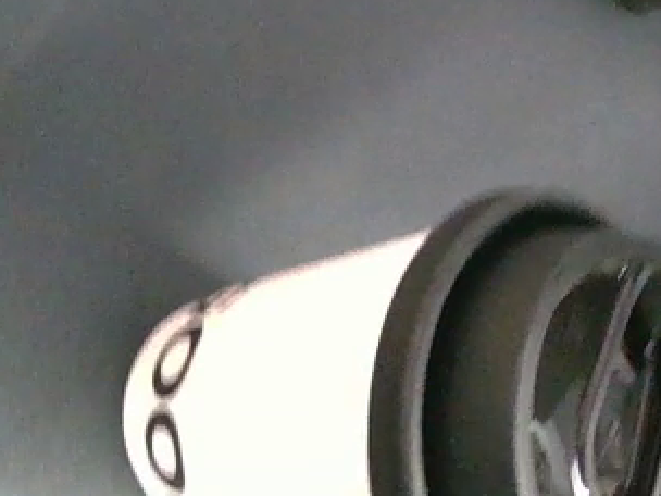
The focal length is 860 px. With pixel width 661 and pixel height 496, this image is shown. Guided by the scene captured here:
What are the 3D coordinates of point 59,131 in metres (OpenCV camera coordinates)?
(-0.064, -0.028, 0.213)

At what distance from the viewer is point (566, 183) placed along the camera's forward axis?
0.357 metres

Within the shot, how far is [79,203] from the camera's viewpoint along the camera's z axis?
0.702 ft

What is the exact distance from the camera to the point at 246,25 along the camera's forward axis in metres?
0.253

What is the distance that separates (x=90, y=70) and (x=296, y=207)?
0.070m

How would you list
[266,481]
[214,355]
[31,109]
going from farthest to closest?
[31,109] > [214,355] > [266,481]

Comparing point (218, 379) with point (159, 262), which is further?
point (159, 262)

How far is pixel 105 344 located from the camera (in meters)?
0.214

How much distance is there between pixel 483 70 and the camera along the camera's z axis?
32.6 cm

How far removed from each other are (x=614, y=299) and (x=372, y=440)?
4.8cm

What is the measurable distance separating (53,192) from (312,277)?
7.1cm

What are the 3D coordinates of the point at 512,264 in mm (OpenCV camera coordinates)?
(30, 3, 138)

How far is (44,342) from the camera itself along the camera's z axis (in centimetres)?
20.4

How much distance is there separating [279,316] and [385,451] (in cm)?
5.2

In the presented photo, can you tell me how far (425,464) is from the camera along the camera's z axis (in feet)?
0.430

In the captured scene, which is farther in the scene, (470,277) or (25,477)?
(25,477)

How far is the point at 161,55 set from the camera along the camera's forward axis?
0.766ft

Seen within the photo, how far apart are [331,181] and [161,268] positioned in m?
0.066

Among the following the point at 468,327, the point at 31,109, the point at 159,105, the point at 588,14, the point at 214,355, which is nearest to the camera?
the point at 468,327

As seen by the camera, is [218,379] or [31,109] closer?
[218,379]

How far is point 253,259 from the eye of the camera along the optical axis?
0.246 metres

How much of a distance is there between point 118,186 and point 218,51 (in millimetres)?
51

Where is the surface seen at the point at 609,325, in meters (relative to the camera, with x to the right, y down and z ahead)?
(0.048, 0.013, 0.141)
